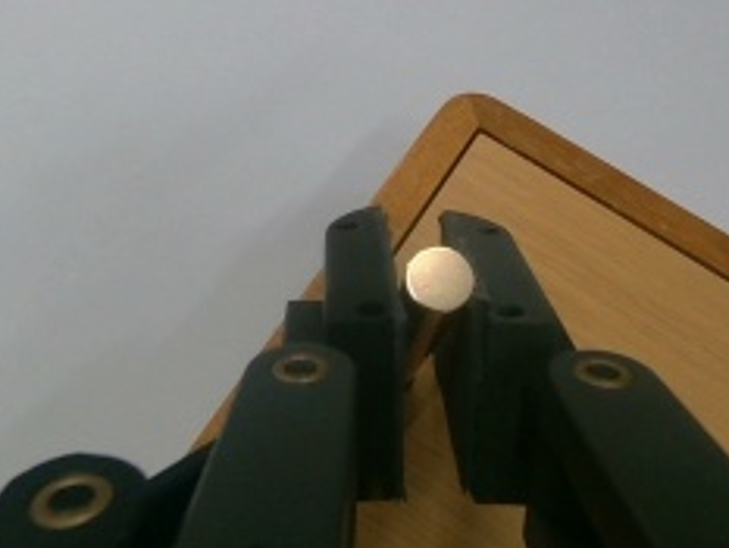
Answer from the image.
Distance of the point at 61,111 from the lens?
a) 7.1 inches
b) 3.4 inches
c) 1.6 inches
a
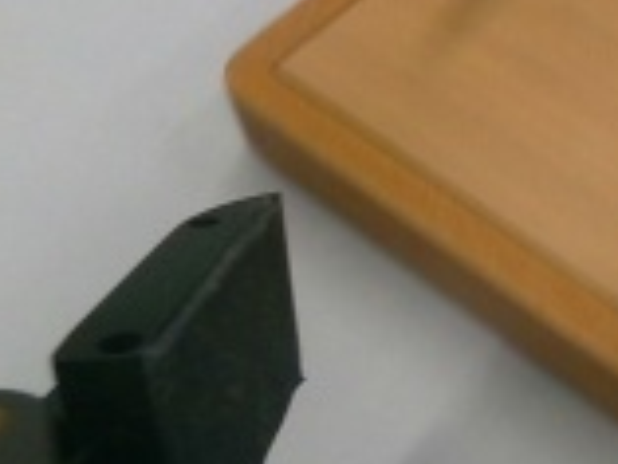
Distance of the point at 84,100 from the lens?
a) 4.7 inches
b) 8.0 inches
b
